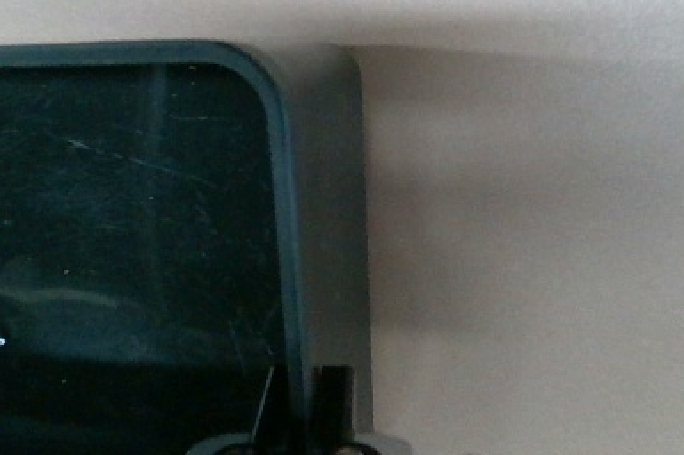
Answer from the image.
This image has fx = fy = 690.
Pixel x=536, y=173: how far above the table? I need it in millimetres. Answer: Relative to the table, the height of pixel x=536, y=173 is 0 millimeters.
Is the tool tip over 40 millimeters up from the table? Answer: Yes
